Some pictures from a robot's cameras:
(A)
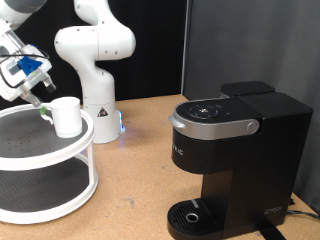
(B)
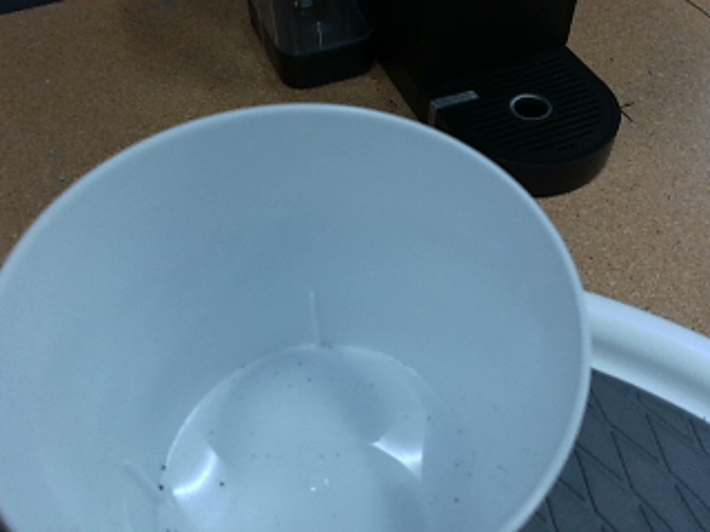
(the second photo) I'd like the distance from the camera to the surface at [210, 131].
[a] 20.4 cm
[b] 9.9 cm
[b]
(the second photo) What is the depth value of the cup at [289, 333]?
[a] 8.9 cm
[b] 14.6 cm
[b]
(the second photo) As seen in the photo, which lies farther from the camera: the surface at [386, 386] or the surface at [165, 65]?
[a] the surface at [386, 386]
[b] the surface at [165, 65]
[b]
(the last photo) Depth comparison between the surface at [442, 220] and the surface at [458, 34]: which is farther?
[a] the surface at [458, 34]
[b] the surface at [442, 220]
[a]
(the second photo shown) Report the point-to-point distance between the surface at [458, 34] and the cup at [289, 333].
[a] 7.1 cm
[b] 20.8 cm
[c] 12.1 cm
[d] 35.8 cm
[d]
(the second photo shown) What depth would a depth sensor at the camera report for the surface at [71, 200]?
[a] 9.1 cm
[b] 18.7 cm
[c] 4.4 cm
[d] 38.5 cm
[a]
